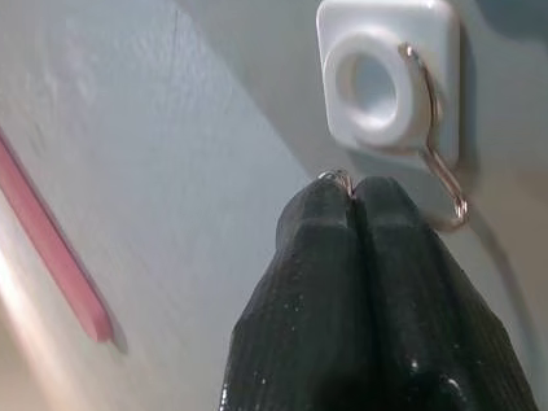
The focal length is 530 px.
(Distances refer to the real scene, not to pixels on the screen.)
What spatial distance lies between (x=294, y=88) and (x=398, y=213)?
0.268 ft

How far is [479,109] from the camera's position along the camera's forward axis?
0.349 ft

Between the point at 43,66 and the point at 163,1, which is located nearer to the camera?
the point at 163,1

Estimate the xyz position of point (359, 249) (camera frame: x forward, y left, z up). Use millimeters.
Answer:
(75, -12, -6)

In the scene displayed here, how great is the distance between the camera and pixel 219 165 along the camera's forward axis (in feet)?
0.72

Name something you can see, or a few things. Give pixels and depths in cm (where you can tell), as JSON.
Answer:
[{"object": "white square hook", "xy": [391, 79], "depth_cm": 11.6}, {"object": "small metal ring", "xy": [340, 176]}]

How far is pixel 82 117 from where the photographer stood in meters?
0.33

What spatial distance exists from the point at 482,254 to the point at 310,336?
75 mm

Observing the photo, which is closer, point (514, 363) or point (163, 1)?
point (514, 363)

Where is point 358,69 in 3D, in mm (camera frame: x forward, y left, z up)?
(124, -20, 33)

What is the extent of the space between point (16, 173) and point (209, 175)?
37.0cm

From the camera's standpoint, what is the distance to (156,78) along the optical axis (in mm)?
231

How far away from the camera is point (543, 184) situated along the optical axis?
0.10 metres

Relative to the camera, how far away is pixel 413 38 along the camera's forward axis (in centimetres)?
10.9

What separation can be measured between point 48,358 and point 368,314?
3.079ft

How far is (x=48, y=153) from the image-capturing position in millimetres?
423

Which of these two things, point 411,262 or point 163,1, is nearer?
point 411,262

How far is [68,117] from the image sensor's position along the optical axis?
35.1 centimetres
